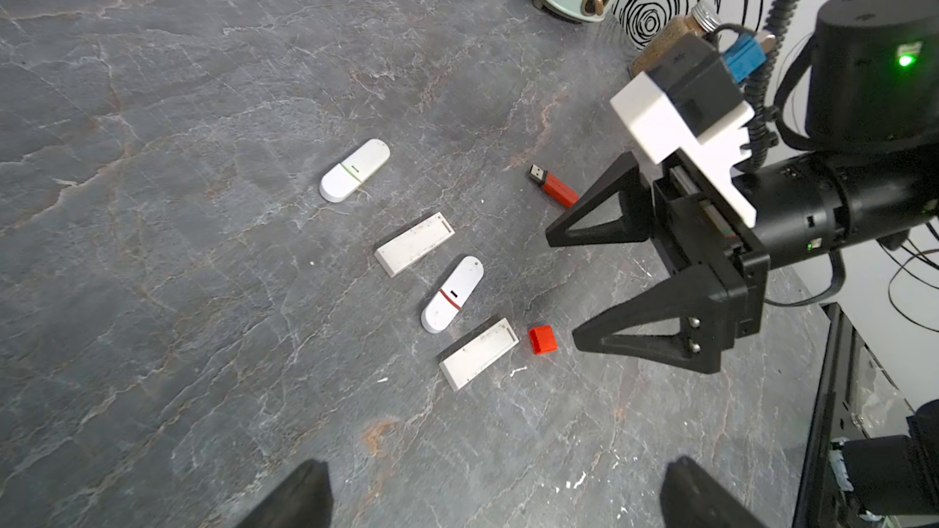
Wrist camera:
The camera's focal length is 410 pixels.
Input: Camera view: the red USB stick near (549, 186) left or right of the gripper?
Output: The red USB stick near (549, 186)? right.
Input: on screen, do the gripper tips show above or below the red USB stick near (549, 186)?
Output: The gripper tips appear below the red USB stick near (549, 186) in the photo.
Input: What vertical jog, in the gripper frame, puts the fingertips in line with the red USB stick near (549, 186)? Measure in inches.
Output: Go 1.4 inches down.
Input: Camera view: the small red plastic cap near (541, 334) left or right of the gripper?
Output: The small red plastic cap near (541, 334)? right.
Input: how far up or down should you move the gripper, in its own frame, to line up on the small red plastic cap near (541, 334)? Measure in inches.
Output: The gripper should go 3.8 inches down.
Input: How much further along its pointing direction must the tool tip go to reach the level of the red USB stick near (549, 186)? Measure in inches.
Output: About 11.2 inches along the axis.
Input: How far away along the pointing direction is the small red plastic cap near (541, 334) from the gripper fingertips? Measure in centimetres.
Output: 16.8 centimetres along the approach axis.
